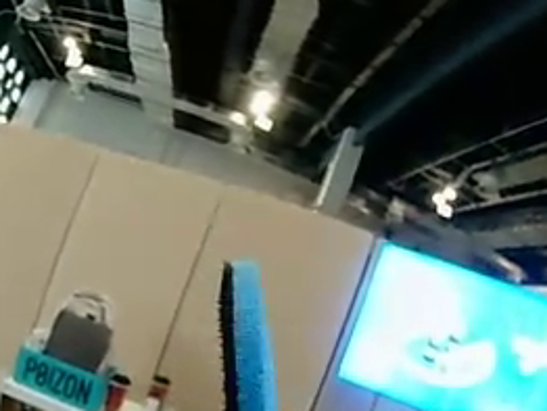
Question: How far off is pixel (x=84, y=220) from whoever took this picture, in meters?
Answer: ~2.247 m

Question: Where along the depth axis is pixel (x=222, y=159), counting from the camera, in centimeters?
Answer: ~811.0 cm

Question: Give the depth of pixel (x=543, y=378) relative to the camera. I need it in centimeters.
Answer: ~146.1 cm

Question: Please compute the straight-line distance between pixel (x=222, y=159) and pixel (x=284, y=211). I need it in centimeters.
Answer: ~601.3 cm

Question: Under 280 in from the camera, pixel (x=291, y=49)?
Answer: yes

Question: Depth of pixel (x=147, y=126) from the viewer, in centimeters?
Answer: ~808.5 cm

